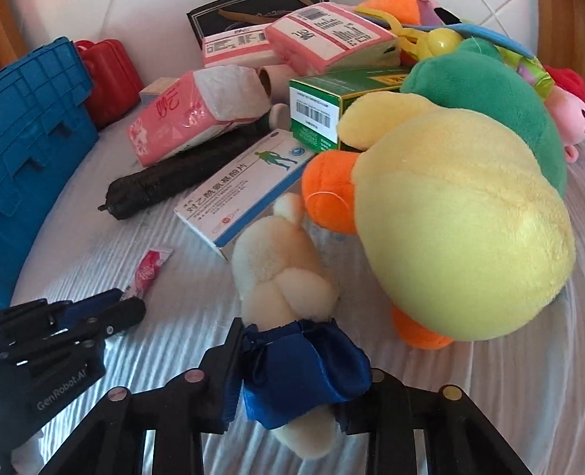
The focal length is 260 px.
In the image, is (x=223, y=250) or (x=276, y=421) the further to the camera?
(x=223, y=250)

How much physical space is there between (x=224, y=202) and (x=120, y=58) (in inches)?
24.78

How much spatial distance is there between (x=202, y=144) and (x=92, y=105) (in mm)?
532

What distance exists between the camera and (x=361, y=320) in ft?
0.433

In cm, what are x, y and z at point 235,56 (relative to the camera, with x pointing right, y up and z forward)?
(-6.6, 22.3, 26.1)

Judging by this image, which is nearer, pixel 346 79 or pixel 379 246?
pixel 379 246

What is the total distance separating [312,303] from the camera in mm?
101

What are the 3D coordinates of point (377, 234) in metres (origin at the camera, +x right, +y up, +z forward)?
(0.025, 0.001, 0.074)

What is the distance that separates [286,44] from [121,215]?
236mm

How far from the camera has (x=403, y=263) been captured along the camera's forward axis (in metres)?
0.067

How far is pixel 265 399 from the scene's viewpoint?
7.6 cm

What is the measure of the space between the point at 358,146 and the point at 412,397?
103 millimetres

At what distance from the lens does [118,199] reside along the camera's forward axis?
0.214 meters

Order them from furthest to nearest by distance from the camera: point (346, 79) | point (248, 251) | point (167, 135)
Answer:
point (167, 135) > point (346, 79) > point (248, 251)

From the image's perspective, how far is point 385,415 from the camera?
5.8 centimetres

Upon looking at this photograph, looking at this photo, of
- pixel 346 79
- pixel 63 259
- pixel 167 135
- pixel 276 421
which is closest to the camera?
pixel 276 421

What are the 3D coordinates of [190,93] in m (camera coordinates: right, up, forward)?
(-0.074, 0.109, 0.165)

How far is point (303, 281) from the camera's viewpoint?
0.106 meters

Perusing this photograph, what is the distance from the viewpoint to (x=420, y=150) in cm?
6.1

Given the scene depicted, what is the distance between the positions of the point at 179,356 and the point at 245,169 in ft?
0.477

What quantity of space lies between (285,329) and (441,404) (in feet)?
0.200

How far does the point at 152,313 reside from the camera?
0.161 meters

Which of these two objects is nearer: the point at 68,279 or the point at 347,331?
the point at 347,331
